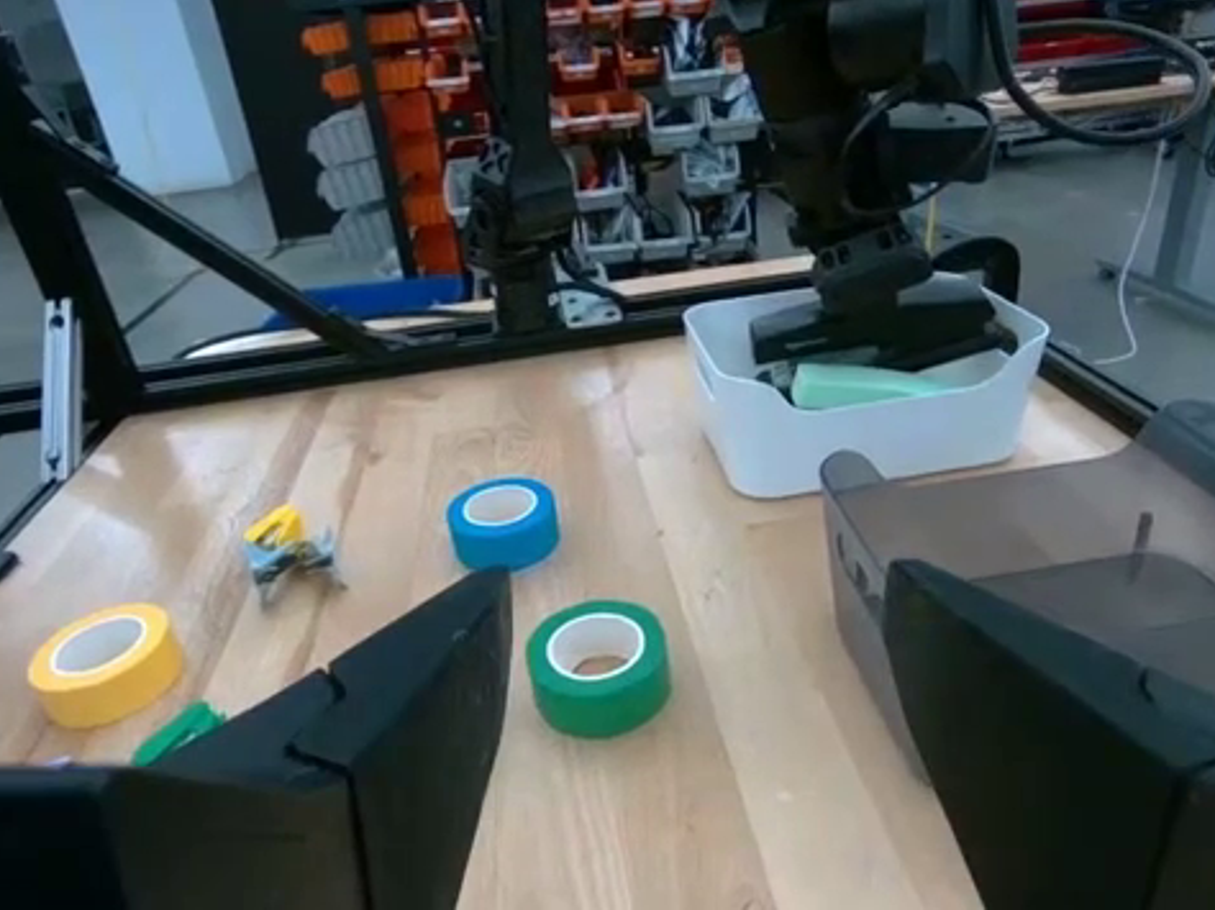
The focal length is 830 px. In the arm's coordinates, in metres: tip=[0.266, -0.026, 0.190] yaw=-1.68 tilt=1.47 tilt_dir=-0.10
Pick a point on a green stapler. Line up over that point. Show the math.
Green stapler: pixel (883, 385)
Going straight down, the gripper lands: below the image
Offset right in the image ≈ 0.131 m
Offset up in the image ≈ 0.364 m
Image right, in the arm's axes = (cos(yaw), sin(yaw)) = (cos(-1.68), sin(-1.68)) = (-0.109, -0.994)
Image up, in the arm's axes = (-sin(yaw), cos(yaw)) = (0.994, -0.109)
Move = offset right · image right + offset up · image up = 0.131 · (-0.109, -0.994) + 0.364 · (0.994, -0.109) = (0.348, -0.170) m
Target = tip + move = (0.266, -0.026) + (0.348, -0.170) = (0.614, -0.196) m
Distance to move = √(0.348² + (-0.170)²) = 0.387 m
Already lined up (within 0.02 m)? 0.387 ≥ 0.02, so no
